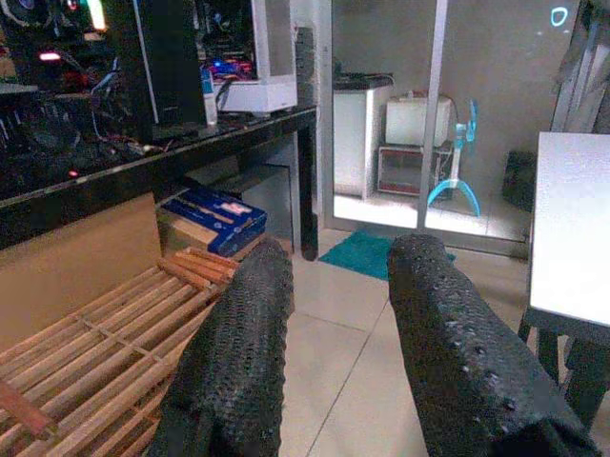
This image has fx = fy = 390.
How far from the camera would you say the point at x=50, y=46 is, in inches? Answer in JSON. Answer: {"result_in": 35.4}
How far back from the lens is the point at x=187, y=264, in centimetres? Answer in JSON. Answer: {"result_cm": 81.9}
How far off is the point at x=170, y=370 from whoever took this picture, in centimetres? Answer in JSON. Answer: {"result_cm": 58.3}
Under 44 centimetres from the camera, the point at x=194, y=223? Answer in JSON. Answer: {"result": false}
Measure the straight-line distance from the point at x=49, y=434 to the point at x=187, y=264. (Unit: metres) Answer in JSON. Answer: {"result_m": 0.396}
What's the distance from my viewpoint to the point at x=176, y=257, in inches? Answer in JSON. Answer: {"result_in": 33.1}
